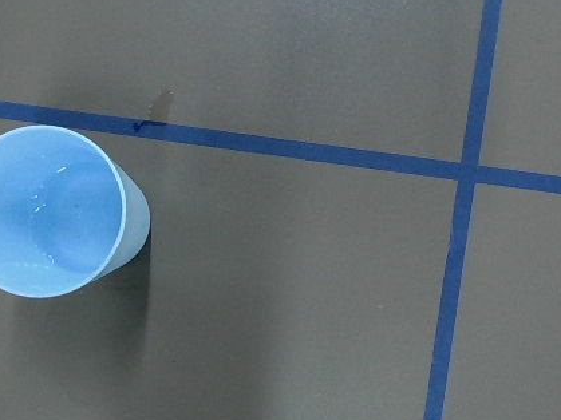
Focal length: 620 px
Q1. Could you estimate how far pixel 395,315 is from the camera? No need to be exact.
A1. about 35 cm

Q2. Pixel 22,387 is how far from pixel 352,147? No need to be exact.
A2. about 24 cm

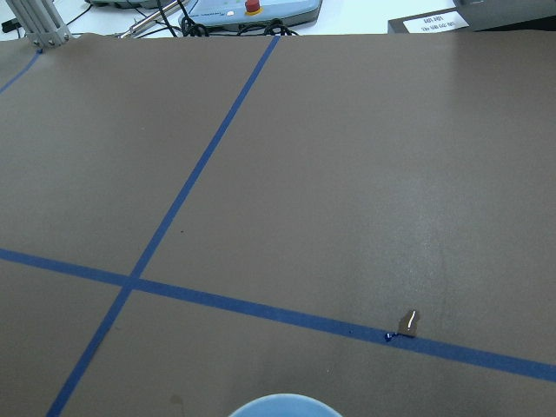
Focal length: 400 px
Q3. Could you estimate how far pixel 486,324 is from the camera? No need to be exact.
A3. about 26 cm

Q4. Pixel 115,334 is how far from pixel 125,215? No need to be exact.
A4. about 12 cm

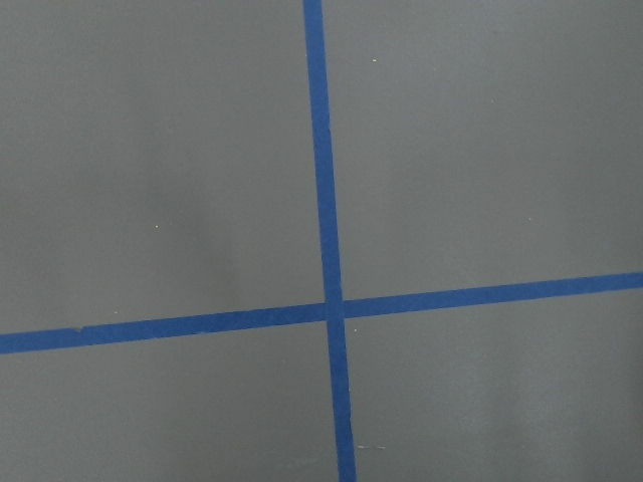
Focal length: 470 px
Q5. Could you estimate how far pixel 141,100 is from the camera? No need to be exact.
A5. about 24 cm

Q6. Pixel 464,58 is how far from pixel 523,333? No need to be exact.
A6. about 16 cm

